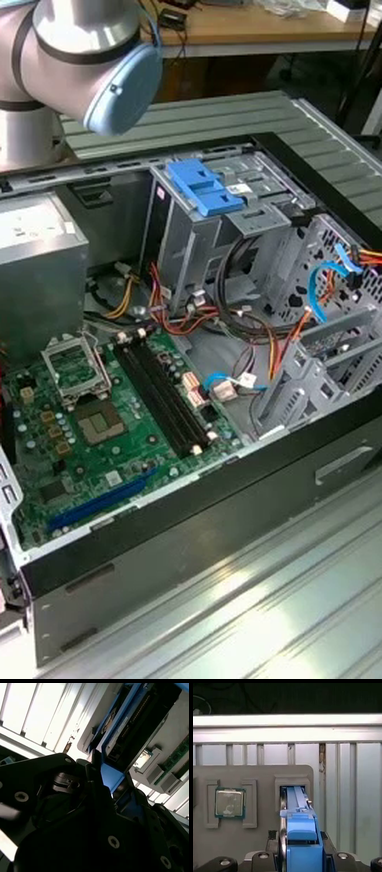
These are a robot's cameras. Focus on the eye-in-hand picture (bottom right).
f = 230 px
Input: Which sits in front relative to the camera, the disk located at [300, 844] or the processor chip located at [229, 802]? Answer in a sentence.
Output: The disk sits closer.
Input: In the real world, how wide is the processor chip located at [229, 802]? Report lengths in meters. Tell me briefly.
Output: Probably around 0.036 m.
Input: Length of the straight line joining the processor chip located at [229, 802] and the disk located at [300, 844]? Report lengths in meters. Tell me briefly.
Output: Estimated: 0.162 m.
